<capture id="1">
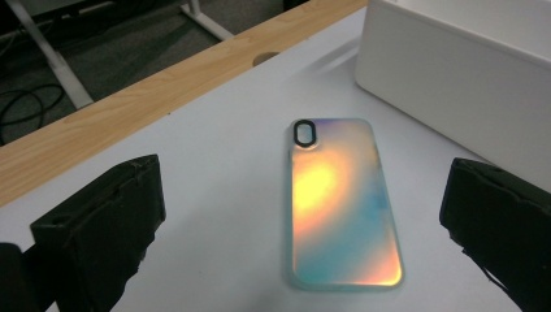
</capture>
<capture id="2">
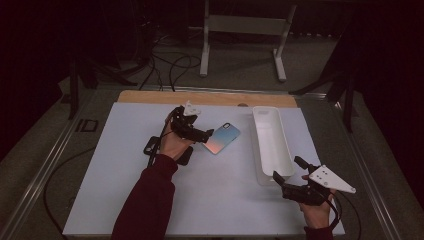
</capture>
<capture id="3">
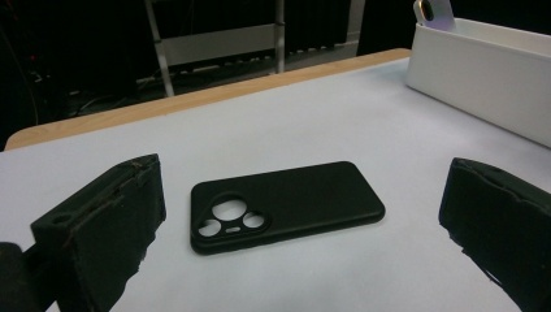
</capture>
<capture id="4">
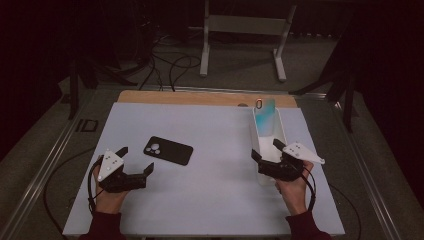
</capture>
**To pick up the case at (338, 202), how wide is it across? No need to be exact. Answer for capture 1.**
7cm

